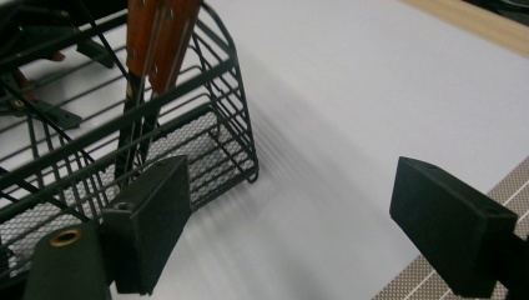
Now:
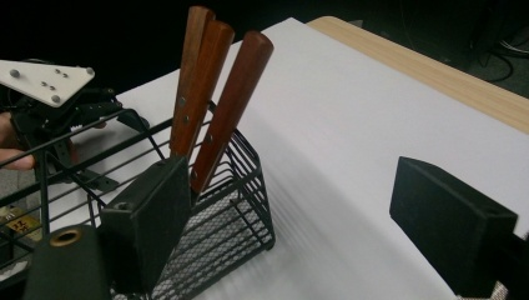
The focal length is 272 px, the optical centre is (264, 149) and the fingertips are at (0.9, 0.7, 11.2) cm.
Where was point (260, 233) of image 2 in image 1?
[241, 163]
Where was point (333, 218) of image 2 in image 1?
[323, 149]
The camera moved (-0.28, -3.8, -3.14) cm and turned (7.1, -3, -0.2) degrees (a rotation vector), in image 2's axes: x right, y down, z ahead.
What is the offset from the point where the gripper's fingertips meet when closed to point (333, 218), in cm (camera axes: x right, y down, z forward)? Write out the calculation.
In image 1: (323, 149)
Lens distortion: small
With the camera's turn undone = (323, 149) rotated by (-7.1, 3, 0.2) degrees = (339, 183)
Parallax in y = 183 − 218 = -35 px
Pixels from centre = 183 − 149 = 34 px
Depth = (focal length × move down − pixels from centre × move ahead) ÷ parallax = (272 × (-3.8) − 34 × (-3.14)) ÷ (-35) = (-1033.6 − (-106.76)) ÷ (-35) = -926.84 ÷ (-35) = 26.5 cm
Right of the camera = (x − centre x) × depth ÷ focal length = (333 − 264) × 26.5 ÷ 272 = 6.7 cm
Down from the camera = (y − centre y) × depth ÷ focal length = (218 − 149) × 26.5 ÷ 272 = 6.7 cm
Offset = (right, down, depth) − fingertips = (6.7, 6.7, 26.5) − (0.9, 0.7, 11.2) = (5.8, 6.0, 15.3) cm
If I closed now, would that point be between the fingertips? no
